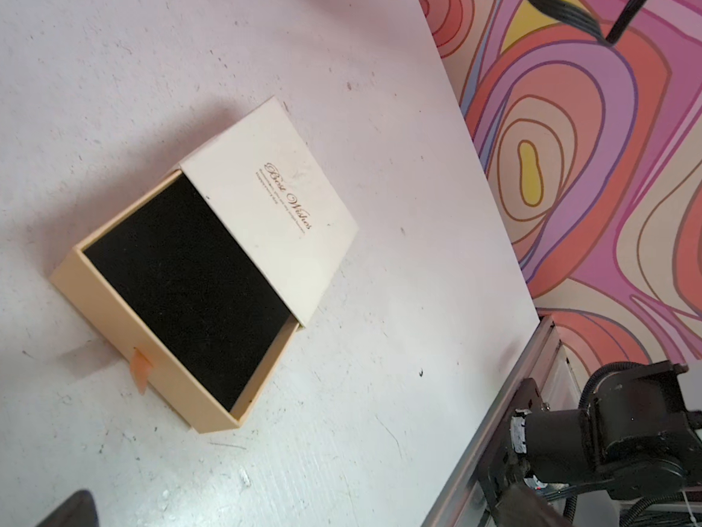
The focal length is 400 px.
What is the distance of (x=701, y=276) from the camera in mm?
592

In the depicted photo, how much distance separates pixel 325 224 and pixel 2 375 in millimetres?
165

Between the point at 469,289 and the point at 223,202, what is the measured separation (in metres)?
0.35

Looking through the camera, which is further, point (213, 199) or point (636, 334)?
point (636, 334)

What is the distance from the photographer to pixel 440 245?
442 millimetres

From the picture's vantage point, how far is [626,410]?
361mm

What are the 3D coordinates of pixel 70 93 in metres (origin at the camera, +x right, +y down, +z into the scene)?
(-0.128, -0.072, 0.172)

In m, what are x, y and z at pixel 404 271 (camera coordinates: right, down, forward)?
(0.044, 0.008, 0.366)

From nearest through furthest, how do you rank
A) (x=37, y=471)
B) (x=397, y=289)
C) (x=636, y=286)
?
1. (x=37, y=471)
2. (x=397, y=289)
3. (x=636, y=286)

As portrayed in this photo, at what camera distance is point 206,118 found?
235 mm

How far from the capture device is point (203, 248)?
17.1cm

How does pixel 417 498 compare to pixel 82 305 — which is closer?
pixel 82 305

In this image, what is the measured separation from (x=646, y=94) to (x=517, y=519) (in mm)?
652

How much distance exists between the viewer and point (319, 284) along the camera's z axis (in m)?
0.22

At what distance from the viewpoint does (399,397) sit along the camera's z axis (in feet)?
0.99

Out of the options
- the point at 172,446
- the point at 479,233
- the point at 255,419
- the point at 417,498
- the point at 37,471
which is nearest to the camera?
the point at 37,471

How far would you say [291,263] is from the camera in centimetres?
20.6

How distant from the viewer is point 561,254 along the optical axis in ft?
2.21

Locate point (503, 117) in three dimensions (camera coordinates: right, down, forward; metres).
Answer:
(0.230, -0.209, 0.681)

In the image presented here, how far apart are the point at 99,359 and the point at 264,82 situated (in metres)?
0.21

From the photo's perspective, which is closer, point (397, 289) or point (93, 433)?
point (93, 433)

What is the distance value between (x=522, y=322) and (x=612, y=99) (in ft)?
1.00

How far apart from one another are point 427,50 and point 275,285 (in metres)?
0.53
